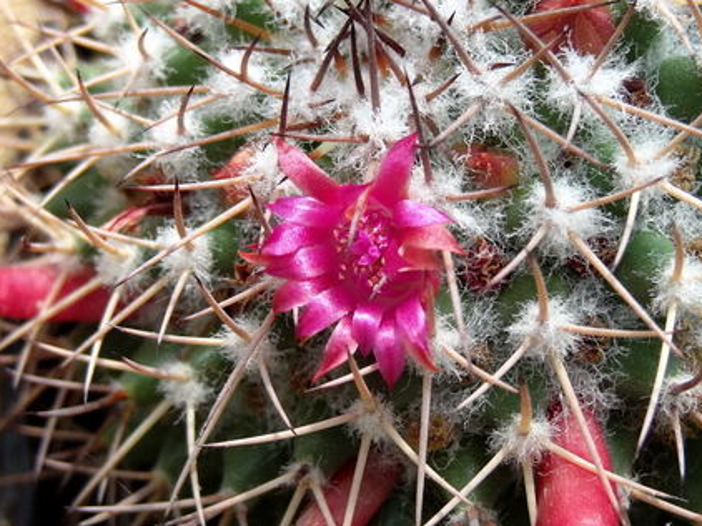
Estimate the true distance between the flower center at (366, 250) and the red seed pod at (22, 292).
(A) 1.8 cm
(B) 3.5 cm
B
